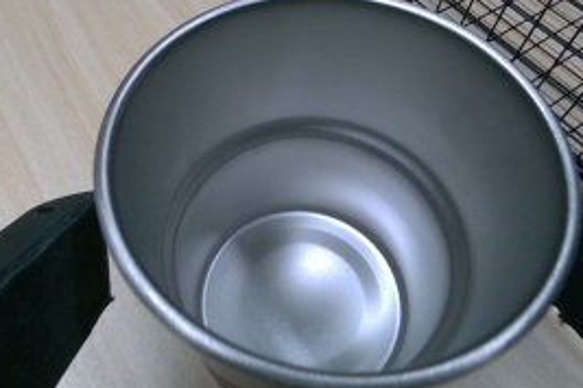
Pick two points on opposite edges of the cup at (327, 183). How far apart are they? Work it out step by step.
Physical size ≈ 7.7 cm
Endpoints: (180, 28), (492, 357)
Apparent size = √((492 - 180)² + (357 - 28)²) = 453 px
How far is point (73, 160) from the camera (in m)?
0.17
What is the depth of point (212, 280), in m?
0.13
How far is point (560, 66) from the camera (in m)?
0.21
